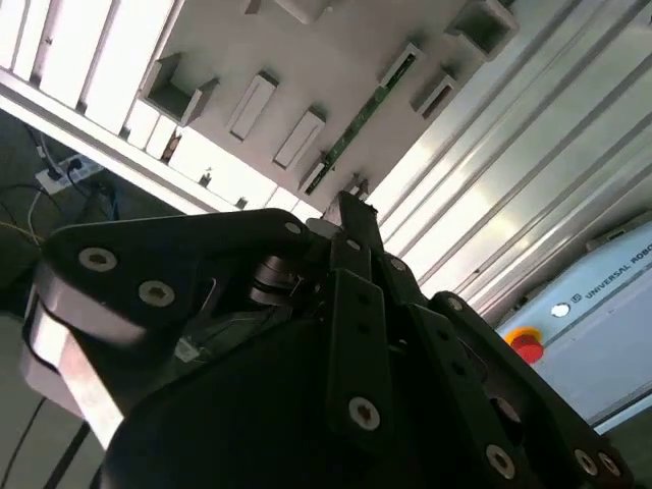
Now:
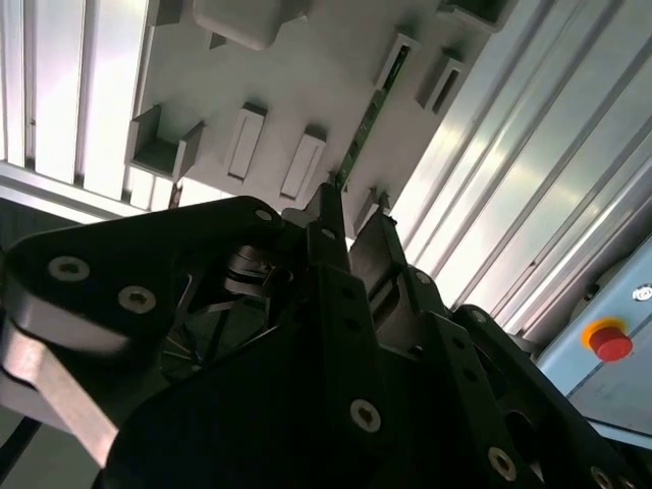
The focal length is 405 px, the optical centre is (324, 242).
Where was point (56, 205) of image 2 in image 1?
[52, 126]
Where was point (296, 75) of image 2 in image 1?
[312, 57]
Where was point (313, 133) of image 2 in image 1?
[315, 112]
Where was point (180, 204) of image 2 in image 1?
[176, 151]
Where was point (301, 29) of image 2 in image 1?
[325, 17]
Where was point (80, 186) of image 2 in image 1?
[82, 113]
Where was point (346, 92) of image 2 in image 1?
[353, 83]
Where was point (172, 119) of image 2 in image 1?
[189, 69]
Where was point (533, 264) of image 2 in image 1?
[477, 271]
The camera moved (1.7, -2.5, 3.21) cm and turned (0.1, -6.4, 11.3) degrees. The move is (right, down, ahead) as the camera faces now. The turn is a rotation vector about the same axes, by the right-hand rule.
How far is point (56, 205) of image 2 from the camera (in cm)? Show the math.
Match in image 1: (52, 126)
Lens distortion: small
Without the rotation = (52, 126) rotated by (-0.1, 6.4, -11.3) degrees = (97, 182)
Disparity in x = 97 - 56 = 41 px
Pixels from centre = 97 - 324 = -227 px
Depth = (focal length * move right - pixels from centre * move ahead) / disparity = (405 * 1.7 - (-227) * 3.21) / 41 = (688.5 - (-728.67)) / 41 = 1417.17 / 41 = 34.6 cm
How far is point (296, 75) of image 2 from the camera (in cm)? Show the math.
Match in image 1: (312, 57)
Lens distortion: small
Without the rotation = (312, 57) rotated by (-0.1, 6.4, -11.3) degrees = (321, 60)
Disparity in x = 321 - 296 = 25 px
Pixels from centre = 321 - 324 = -3 px
Depth = (focal length * move right - pixels from centre * move ahead) / disparity = (405 * 1.7 - (-3) * 3.21) / 25 = (688.5 - (-9.63)) / 25 = 698.13 / 25 = 27.9 cm
